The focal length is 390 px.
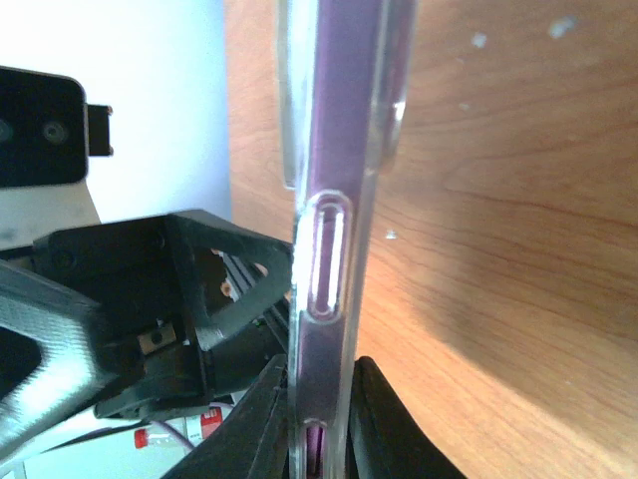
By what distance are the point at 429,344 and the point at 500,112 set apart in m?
0.099

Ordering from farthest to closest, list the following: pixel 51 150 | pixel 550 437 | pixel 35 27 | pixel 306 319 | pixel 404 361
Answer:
pixel 35 27 → pixel 404 361 → pixel 51 150 → pixel 550 437 → pixel 306 319

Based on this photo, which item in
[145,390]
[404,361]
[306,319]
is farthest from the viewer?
[145,390]

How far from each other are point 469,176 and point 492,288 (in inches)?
1.60

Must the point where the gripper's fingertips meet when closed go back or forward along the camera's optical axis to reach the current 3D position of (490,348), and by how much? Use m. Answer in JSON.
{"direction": "forward", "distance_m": 0.042}

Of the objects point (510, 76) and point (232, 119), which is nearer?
point (510, 76)

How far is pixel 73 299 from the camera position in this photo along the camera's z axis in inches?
3.31

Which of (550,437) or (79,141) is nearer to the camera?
(550,437)

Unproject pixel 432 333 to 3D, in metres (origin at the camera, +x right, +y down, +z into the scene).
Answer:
(0.049, 0.041, 0.168)

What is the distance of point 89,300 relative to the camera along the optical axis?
0.085 meters

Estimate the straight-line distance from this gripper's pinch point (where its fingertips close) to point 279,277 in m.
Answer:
0.055

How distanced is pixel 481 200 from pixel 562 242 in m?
0.032

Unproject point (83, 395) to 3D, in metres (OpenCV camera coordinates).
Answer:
(-0.053, 0.036, 0.087)

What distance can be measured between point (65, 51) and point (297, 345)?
2.070 ft

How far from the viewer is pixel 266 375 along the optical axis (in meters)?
0.079

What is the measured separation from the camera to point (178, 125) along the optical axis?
59.8 cm

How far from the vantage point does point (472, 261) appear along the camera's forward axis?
0.142 meters

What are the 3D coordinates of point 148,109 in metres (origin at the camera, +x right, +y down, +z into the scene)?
(-0.254, -0.191, 0.576)

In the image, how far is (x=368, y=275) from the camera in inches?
8.43

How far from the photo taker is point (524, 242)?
0.396ft

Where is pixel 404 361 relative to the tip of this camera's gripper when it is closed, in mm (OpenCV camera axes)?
(40, 28, 93)

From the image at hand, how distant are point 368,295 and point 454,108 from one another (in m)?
0.110

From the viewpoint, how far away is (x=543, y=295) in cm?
11.6

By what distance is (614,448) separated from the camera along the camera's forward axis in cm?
10.0

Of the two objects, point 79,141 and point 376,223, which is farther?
point 376,223

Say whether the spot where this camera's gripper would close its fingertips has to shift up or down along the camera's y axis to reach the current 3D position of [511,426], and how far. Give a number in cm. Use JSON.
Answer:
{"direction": "down", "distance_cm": 3.2}

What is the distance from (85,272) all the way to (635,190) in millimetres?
179
